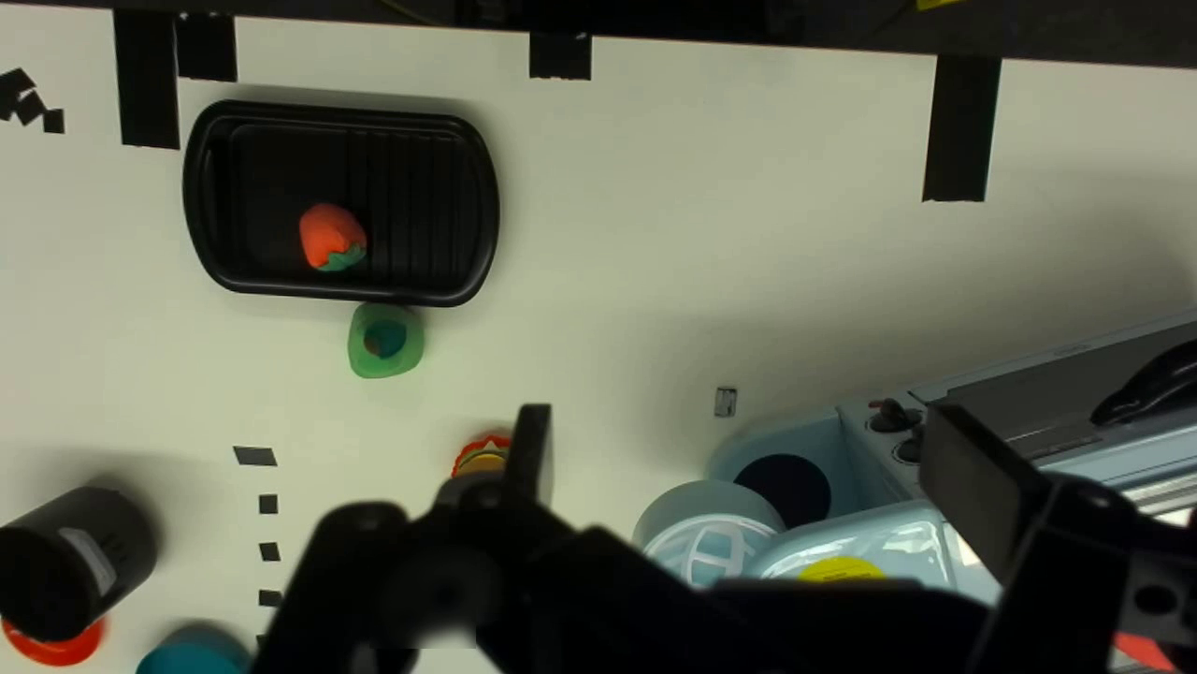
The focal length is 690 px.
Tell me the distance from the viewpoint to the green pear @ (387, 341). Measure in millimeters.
534 mm
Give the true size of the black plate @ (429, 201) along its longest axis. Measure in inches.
10.3 in
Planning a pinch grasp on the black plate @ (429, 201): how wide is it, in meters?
0.154 m
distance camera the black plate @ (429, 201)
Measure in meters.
0.569 m
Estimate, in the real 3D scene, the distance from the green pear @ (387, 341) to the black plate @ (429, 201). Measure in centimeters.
12.3 cm
